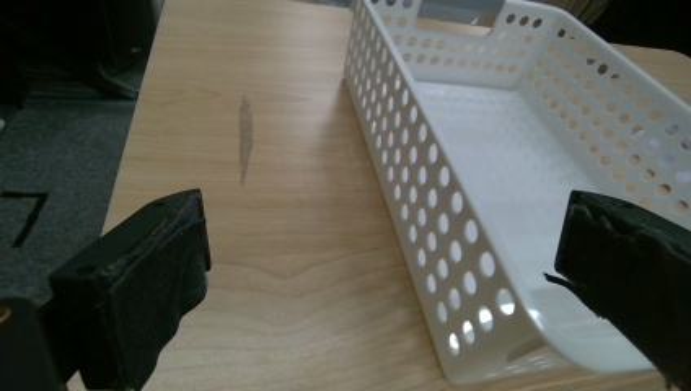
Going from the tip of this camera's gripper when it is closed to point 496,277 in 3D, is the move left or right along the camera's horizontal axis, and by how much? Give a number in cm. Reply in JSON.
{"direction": "right", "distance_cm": 4.4}

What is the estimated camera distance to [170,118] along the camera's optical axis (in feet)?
0.791

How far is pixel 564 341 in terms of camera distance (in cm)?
10.3

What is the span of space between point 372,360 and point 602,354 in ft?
0.310

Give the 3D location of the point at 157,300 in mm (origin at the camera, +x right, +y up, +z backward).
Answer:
(-36, -20, -67)

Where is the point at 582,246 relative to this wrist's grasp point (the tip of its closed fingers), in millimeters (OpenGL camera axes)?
(44, -5, 33)

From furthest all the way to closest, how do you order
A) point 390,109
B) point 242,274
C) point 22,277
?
point 22,277 > point 390,109 > point 242,274

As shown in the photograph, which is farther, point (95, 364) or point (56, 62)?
point (56, 62)

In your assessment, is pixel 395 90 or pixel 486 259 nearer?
pixel 486 259

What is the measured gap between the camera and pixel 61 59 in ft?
3.356

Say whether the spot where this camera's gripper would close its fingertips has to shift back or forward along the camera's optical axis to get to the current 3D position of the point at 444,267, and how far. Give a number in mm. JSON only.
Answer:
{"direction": "forward", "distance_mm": 48}

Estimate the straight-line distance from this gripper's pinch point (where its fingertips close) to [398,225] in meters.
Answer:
0.100

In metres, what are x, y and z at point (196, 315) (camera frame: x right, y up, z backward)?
(-0.068, -0.056, -0.162)

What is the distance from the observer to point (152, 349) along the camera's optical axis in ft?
0.216

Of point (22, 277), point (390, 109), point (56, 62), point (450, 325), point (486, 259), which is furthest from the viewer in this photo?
point (56, 62)

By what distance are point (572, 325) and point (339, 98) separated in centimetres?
22.9

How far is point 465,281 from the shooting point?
145 mm

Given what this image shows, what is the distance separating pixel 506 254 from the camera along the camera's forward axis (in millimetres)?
121

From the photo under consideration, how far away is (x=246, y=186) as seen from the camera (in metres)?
0.217

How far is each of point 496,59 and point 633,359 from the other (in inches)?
12.22

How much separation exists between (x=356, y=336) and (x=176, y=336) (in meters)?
0.082

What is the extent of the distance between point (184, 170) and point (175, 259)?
15.7 centimetres

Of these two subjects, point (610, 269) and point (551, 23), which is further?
point (551, 23)

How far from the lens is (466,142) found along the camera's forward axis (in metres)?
0.294

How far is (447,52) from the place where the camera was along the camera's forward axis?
33.0 centimetres

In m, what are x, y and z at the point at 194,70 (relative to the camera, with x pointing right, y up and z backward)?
(-0.120, 0.100, -0.282)

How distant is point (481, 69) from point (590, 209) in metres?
0.311
